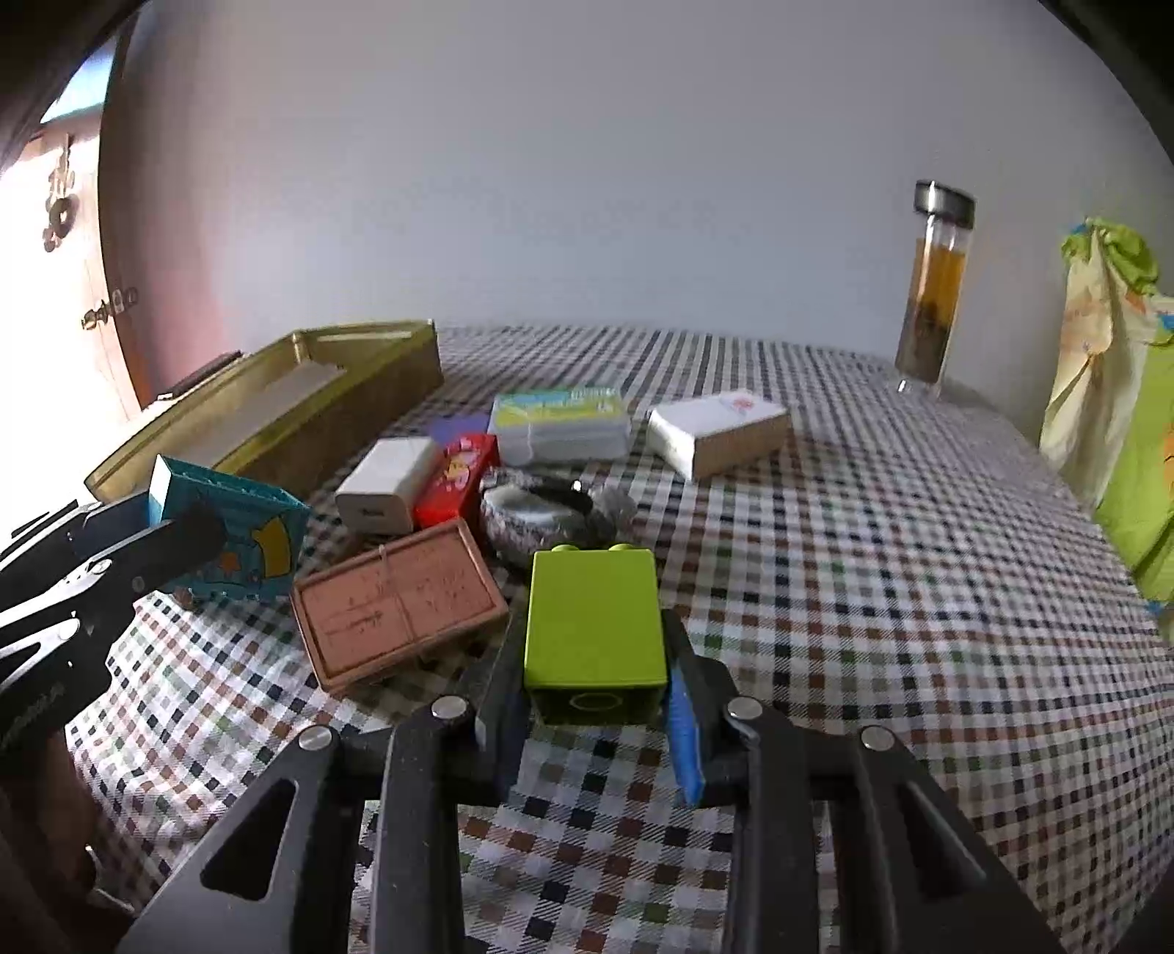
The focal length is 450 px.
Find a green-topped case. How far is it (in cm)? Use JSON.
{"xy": [562, 419], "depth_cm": 23.8}
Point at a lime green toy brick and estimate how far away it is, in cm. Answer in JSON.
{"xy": [593, 624], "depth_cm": 10.0}
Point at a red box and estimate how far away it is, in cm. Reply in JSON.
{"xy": [459, 478], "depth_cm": 18.8}
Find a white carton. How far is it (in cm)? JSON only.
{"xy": [720, 430], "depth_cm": 22.9}
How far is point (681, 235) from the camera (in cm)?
40.7
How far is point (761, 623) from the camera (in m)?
0.161
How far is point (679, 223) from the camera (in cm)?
39.9
